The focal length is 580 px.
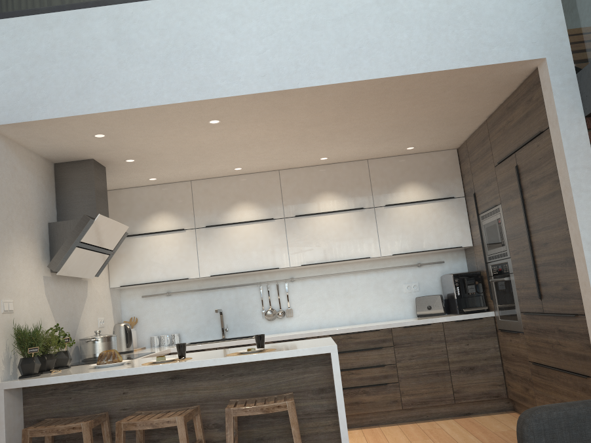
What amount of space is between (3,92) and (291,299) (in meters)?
3.22

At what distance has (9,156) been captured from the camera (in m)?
3.79

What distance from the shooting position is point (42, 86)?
11.8 ft

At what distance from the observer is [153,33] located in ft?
11.9

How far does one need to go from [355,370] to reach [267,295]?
1.19 m

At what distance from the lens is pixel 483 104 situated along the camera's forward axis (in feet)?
14.2

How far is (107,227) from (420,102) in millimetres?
2534

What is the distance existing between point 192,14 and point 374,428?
358 centimetres

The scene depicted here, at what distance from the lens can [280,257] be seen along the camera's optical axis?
549 centimetres

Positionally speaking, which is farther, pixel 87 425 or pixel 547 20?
pixel 547 20

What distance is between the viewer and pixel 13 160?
12.6ft

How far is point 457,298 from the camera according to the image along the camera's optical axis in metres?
5.27

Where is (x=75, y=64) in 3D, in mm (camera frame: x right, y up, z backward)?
(-1382, 983, -3597)

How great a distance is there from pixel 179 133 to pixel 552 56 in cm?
248

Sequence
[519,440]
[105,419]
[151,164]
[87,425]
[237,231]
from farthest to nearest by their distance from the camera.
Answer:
1. [237,231]
2. [151,164]
3. [105,419]
4. [87,425]
5. [519,440]

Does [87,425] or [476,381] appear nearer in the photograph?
[87,425]

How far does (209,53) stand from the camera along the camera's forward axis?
3.59 m

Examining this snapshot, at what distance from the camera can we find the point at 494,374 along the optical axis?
16.6 ft

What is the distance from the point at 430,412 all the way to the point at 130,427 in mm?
2917

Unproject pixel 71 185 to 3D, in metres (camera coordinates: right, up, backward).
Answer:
(-1.74, 0.28, -4.47)

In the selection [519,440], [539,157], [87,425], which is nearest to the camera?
[519,440]

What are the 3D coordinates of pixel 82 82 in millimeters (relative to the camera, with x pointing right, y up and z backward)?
(-1324, 863, -3578)

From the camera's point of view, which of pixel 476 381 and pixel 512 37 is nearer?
pixel 512 37
